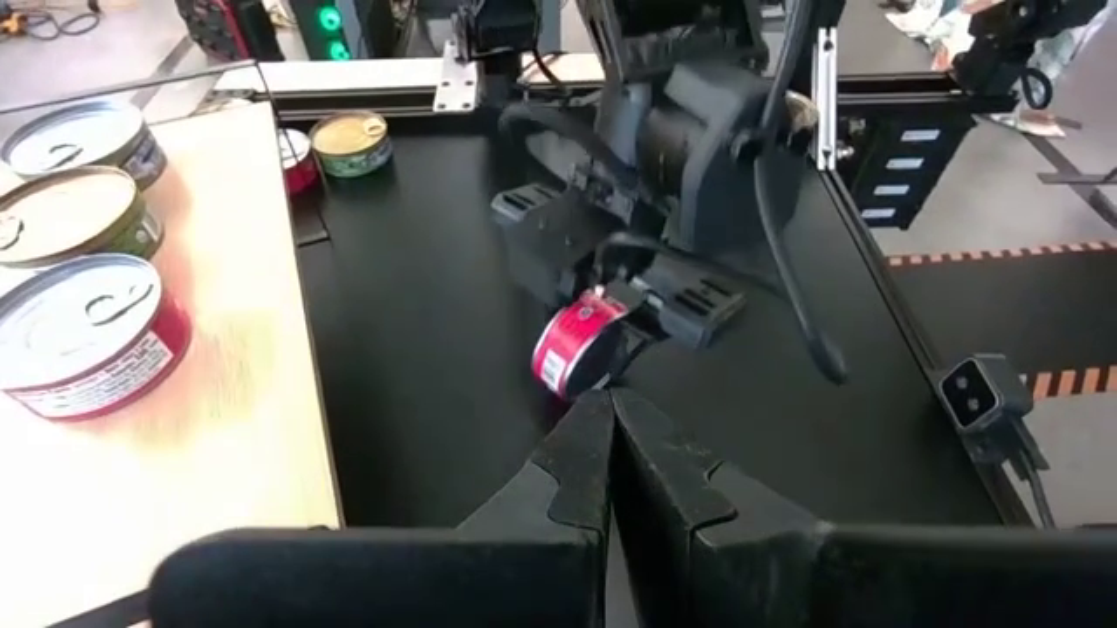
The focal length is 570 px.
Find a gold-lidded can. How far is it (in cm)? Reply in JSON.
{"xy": [351, 142], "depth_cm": 64.1}
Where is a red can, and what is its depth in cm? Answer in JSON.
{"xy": [580, 342], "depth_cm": 33.5}
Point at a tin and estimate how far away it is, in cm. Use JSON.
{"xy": [95, 325], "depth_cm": 28.2}
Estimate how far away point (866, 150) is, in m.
0.754
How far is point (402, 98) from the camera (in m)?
0.744
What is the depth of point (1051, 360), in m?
1.526
